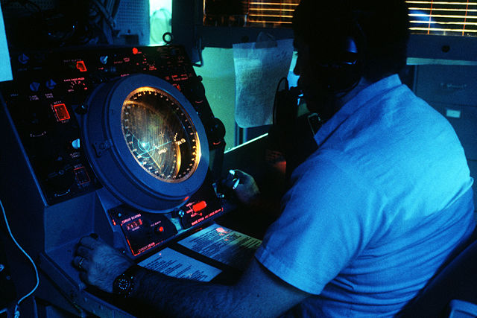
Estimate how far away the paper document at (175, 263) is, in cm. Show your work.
Opposite edges: (138, 263), (221, 271)
Actual size ≈ 21.7 cm
Size in the image = √((221 − 138)² + (271 − 263)²) = 83 px
Focal length ≈ 390 px
Distance = focal length × actual size / size in the image = 390 × 21.7 / 83 = 102.0 cm
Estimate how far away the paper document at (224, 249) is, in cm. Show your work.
Opposite edges: (181, 239), (246, 266)
Actual size ≈ 20.6 cm
Size in the image = √((246 − 181)² + (266 − 239)²) = 70 px
Distance = focal length × actual size / size in the image = 390 × 20.6 / 70 = 114.8 cm
